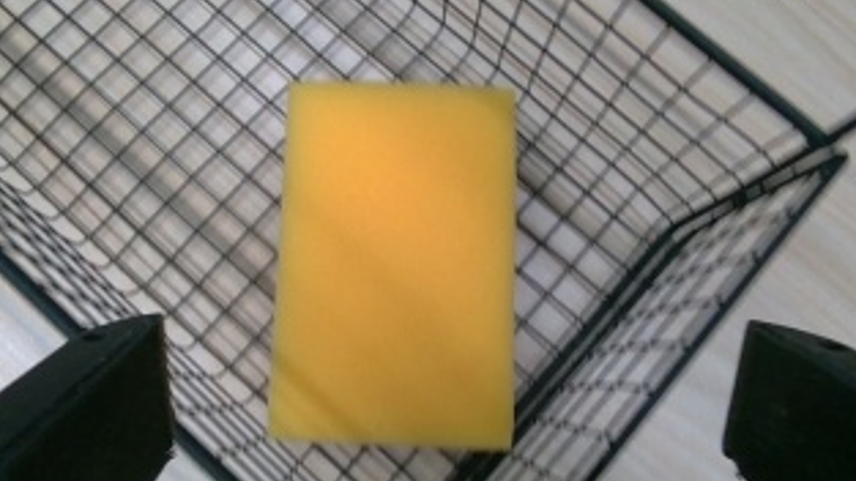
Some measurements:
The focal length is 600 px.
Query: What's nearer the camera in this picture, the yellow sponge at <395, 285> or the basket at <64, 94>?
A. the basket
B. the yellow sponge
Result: B
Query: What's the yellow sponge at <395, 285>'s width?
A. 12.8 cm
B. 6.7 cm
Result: B
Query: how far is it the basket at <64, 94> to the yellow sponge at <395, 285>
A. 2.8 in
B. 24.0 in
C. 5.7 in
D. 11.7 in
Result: C
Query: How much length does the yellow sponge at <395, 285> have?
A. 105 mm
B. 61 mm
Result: A
